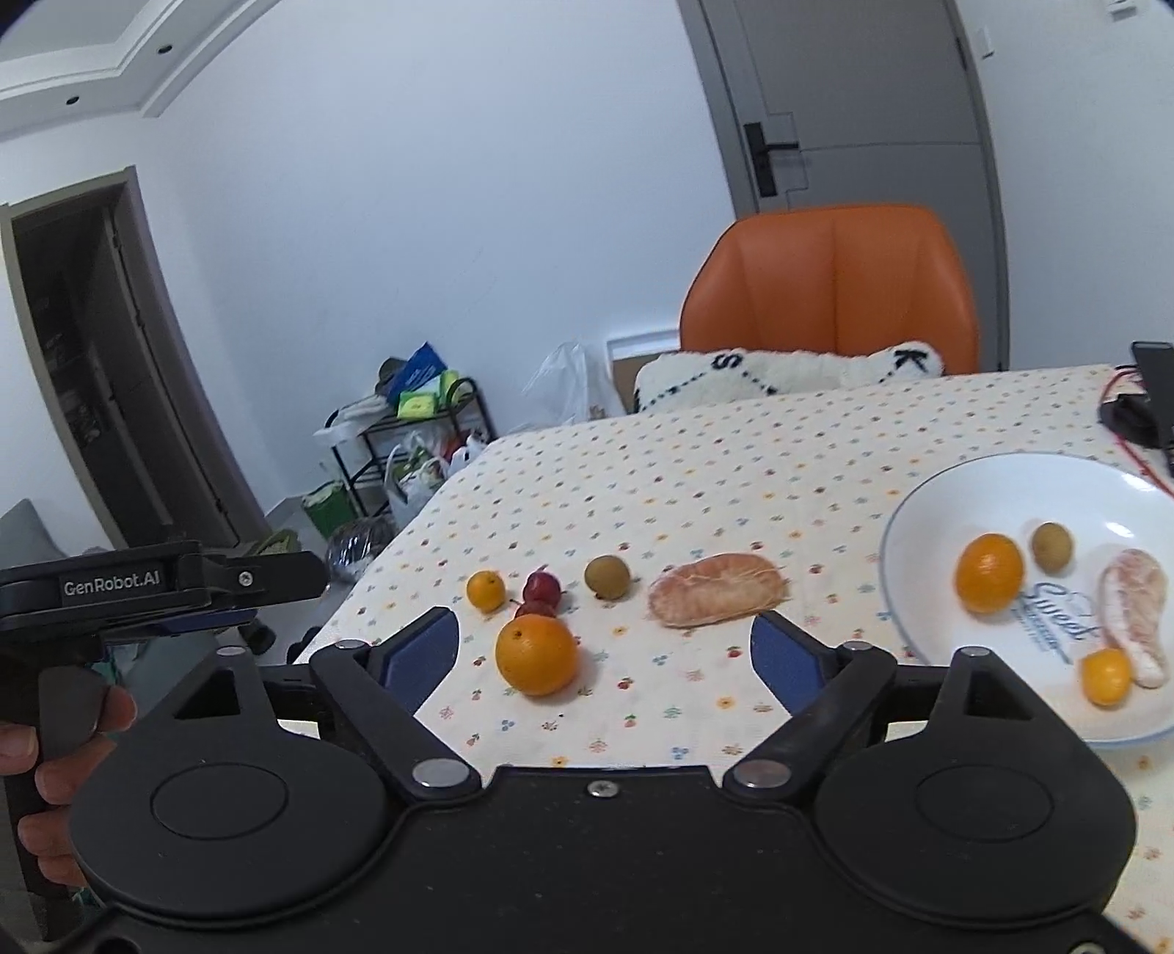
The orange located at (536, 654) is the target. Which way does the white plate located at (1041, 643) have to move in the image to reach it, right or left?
left

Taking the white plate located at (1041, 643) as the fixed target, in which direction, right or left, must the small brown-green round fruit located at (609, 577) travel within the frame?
right

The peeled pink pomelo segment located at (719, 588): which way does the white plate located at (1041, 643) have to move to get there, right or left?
left

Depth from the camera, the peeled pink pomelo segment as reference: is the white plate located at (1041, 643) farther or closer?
closer

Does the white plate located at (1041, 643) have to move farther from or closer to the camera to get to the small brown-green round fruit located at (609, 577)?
farther

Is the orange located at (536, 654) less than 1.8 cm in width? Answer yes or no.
No.

